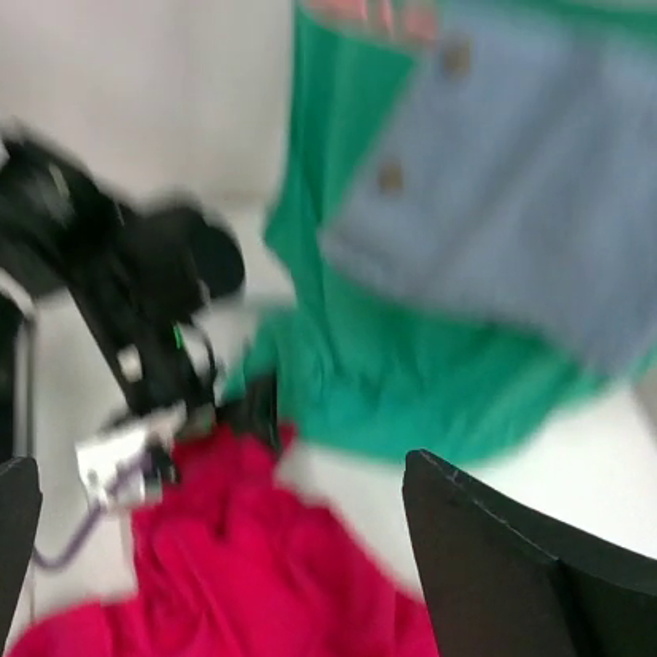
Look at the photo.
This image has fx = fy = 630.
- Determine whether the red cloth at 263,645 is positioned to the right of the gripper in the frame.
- Yes.
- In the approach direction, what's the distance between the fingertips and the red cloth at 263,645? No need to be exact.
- 9 centimetres.
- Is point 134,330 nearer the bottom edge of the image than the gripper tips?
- No.
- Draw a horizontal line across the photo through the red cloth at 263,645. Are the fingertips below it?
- No.
